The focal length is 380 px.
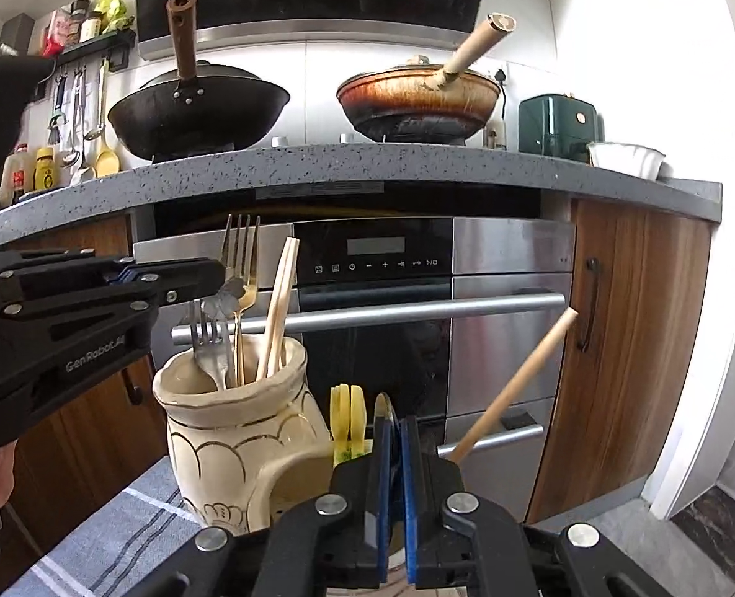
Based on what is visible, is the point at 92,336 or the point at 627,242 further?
the point at 627,242

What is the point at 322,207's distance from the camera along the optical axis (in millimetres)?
482

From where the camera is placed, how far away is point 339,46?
863 mm

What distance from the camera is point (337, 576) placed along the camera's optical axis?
60 millimetres

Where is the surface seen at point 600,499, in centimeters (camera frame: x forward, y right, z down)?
(68.5, 54.8, 46.4)

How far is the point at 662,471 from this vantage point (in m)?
0.676

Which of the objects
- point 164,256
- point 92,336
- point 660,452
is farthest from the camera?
point 660,452

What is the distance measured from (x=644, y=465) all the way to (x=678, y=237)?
56.6 cm

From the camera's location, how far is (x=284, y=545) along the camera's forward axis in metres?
0.061

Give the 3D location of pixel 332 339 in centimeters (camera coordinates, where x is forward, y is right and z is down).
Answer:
(46.2, -4.3, 4.9)

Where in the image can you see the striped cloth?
(85, 576)

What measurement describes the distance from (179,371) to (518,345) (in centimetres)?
45.6

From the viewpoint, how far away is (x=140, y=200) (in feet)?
1.152

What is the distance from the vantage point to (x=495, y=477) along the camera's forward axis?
577 millimetres

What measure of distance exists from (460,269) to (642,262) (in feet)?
1.170

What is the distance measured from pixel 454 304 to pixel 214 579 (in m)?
0.408

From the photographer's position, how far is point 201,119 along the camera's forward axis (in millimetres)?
528

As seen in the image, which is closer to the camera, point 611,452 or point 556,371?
point 556,371
